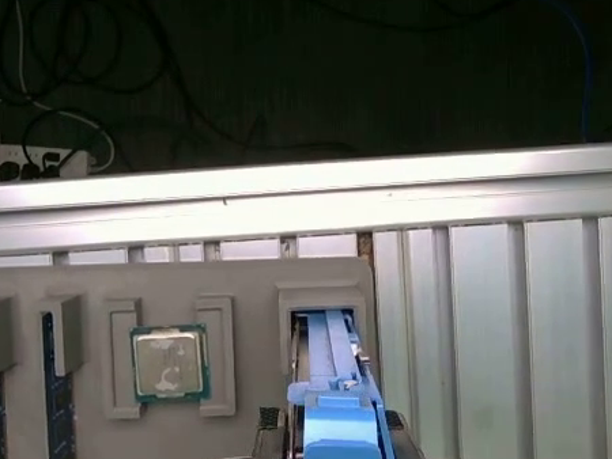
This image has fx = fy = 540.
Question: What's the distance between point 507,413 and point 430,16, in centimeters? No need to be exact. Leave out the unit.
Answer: 98

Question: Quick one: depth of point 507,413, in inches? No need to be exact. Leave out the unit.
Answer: 11

